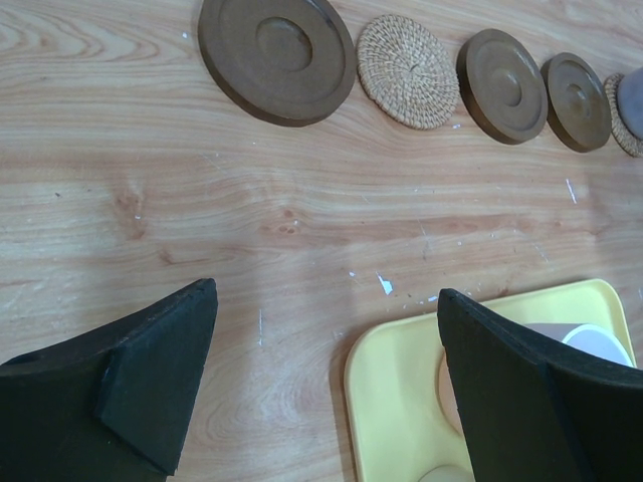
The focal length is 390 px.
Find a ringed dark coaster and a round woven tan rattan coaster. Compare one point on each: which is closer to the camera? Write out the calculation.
Ringed dark coaster: pixel (579, 105), depth ~ 41.6 cm
Round woven tan rattan coaster: pixel (405, 65), depth ~ 31.3 cm
Depths: 31.3 < 41.6
Closer: round woven tan rattan coaster
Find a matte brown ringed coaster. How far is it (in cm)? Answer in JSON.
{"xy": [279, 55], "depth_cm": 26.2}
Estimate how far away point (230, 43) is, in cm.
24.5
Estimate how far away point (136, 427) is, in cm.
8.9
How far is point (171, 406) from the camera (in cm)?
10.8
